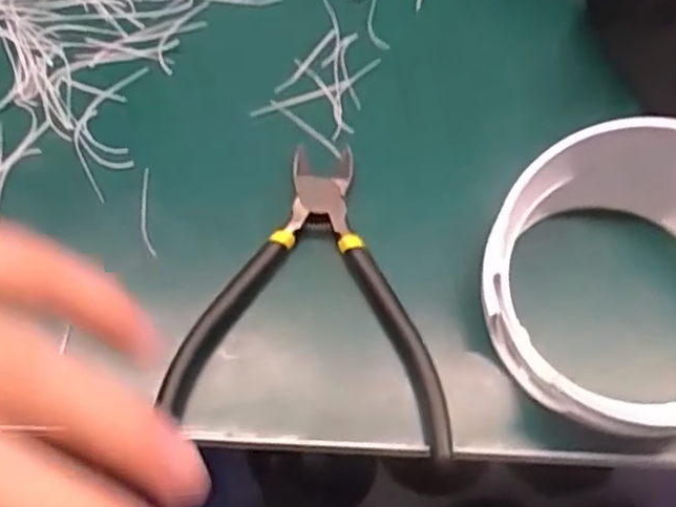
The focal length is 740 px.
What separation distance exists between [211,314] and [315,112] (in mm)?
119

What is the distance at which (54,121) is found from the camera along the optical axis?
356 mm

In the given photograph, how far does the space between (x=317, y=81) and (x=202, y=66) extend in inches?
2.34

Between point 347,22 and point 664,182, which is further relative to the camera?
point 347,22

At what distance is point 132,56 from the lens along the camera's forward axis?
0.376 m

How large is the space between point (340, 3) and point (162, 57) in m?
0.096

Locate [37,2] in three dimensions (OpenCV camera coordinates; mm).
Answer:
(-156, -130, 386)

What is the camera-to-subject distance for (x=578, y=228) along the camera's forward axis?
1.121 feet

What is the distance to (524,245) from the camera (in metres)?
0.342

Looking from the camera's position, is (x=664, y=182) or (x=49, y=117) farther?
(x=49, y=117)

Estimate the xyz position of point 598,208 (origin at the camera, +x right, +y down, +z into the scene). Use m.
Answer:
(0.119, -0.020, 0.342)

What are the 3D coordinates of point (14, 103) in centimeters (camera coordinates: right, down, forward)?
(-15.7, -7.3, 35.8)

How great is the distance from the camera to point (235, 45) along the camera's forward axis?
382 millimetres

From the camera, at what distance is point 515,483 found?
2.000 ft

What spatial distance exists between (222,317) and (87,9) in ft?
0.624

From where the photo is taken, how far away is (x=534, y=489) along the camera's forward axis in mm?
607

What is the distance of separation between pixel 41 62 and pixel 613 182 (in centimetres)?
27.9

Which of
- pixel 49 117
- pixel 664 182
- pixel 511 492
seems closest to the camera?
pixel 664 182

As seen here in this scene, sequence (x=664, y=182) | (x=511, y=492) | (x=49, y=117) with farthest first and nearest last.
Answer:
(x=511, y=492) → (x=49, y=117) → (x=664, y=182)

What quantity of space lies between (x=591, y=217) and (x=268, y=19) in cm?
19.1

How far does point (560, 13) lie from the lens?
40.1 cm

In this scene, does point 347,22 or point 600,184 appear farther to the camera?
point 347,22

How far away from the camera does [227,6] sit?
39.3 cm
